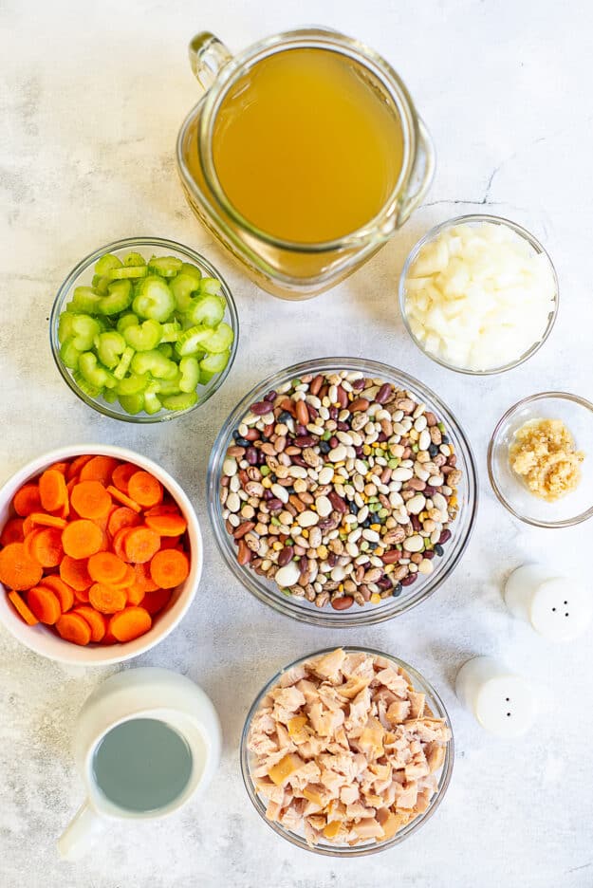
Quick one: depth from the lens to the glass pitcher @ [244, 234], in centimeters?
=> 60.2
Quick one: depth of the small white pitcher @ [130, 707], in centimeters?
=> 66.9
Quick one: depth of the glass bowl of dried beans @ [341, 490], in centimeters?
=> 70.4
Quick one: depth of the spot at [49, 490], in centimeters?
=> 67.1
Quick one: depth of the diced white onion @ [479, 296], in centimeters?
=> 67.7
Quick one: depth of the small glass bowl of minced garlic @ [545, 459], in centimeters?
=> 71.6
